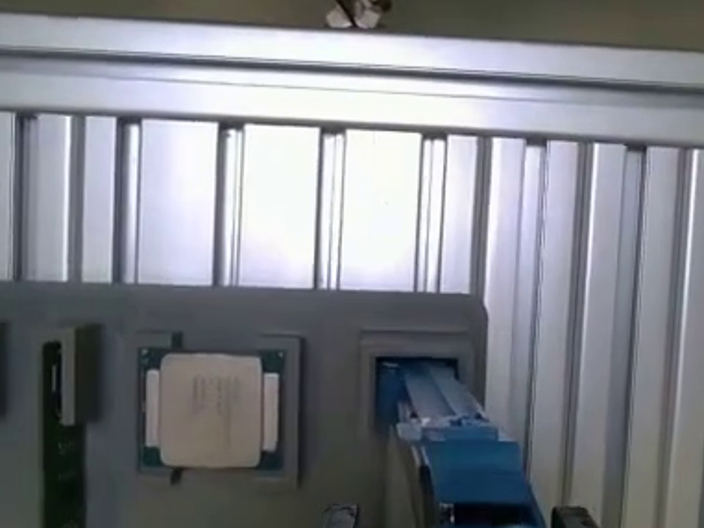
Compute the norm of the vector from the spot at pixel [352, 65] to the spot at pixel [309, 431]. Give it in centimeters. ~14.2 cm
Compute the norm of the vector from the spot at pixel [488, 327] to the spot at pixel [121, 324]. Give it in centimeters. ~14.1 cm
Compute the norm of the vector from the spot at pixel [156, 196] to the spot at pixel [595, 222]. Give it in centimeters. ~17.2 cm
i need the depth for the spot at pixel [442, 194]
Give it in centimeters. ~28.5 cm
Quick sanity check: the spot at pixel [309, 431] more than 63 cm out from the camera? no
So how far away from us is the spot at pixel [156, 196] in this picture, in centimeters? ~28.8 cm
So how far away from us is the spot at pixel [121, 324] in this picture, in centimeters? ~27.9 cm
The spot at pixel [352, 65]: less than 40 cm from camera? yes
